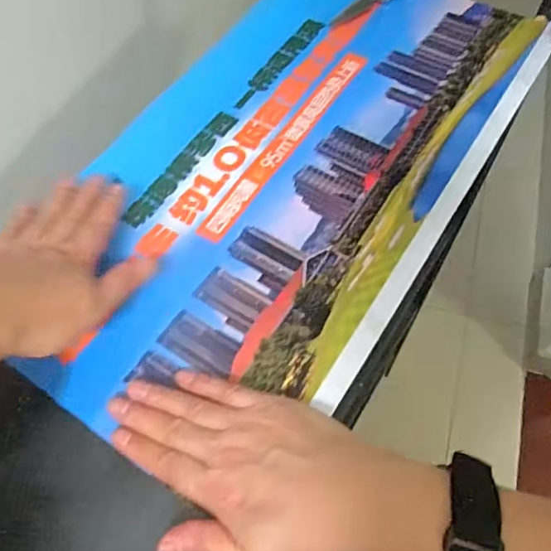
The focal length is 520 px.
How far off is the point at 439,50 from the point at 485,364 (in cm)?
110.5

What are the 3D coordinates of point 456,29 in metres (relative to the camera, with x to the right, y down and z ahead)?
(0.186, -0.254, 0.533)

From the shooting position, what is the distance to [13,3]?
1.912ft

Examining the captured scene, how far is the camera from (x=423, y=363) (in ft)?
4.897

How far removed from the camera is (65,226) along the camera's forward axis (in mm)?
375

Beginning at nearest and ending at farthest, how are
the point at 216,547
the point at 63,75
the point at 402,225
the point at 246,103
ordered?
1. the point at 216,547
2. the point at 402,225
3. the point at 246,103
4. the point at 63,75

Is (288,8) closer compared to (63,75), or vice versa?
(288,8)

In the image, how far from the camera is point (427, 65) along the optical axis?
20.02 inches

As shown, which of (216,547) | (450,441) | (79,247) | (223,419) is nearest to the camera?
(216,547)

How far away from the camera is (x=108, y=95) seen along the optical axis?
84.3 centimetres

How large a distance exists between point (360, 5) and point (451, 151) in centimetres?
20.4

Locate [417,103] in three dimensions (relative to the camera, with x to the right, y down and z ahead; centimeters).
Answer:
(13.2, -16.0, 48.1)

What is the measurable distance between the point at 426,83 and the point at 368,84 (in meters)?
0.056

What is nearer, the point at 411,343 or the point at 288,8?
the point at 288,8

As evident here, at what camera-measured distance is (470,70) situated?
0.501m

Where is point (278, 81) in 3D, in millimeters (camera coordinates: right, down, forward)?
(3, -190, 502)

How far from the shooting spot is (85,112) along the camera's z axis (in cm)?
78.9

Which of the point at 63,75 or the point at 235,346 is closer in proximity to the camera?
the point at 235,346

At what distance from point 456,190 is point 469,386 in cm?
113.6

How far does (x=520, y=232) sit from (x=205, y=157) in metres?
1.409

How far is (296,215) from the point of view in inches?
16.92

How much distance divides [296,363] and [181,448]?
0.323 feet

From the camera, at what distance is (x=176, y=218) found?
43.4cm
